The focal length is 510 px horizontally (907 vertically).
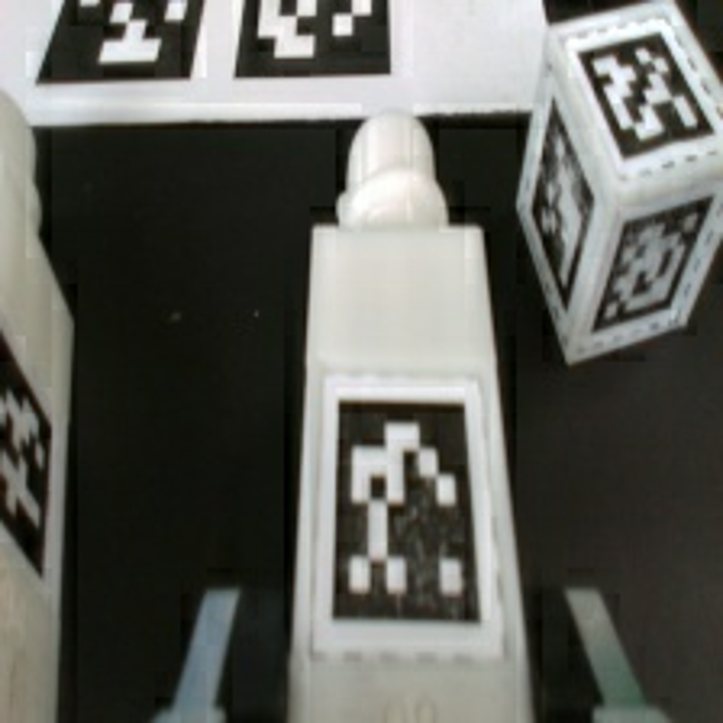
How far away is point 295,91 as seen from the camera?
153 mm

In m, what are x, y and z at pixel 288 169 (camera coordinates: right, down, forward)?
(-0.022, -0.029, 0.142)

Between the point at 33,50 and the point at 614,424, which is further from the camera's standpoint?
the point at 33,50

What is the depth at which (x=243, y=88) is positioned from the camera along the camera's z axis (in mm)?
154

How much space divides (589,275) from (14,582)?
113mm

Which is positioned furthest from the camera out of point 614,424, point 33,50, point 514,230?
point 33,50

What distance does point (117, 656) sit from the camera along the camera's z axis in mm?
97

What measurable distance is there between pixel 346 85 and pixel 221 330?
60mm

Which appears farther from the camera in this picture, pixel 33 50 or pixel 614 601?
pixel 33 50

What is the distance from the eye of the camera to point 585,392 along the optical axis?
0.377ft

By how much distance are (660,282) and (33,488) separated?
0.428ft

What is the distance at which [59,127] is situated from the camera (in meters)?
0.150

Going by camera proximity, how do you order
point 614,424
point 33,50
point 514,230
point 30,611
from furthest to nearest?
point 33,50
point 514,230
point 614,424
point 30,611

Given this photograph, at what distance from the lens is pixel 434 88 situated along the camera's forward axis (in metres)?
0.152

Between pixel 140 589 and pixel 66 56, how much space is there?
0.111m

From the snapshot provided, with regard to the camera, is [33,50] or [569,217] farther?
[33,50]

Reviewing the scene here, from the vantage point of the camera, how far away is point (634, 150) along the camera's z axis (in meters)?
0.098

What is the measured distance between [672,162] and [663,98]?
0.038ft

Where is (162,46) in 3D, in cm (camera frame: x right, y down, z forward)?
(-6.4, -5.5, 16.2)

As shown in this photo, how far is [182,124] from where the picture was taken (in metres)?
0.149

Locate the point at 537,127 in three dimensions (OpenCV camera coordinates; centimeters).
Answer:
(4.0, -3.0, 12.0)

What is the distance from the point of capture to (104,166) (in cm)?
14.4

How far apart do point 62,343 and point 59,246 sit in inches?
0.96
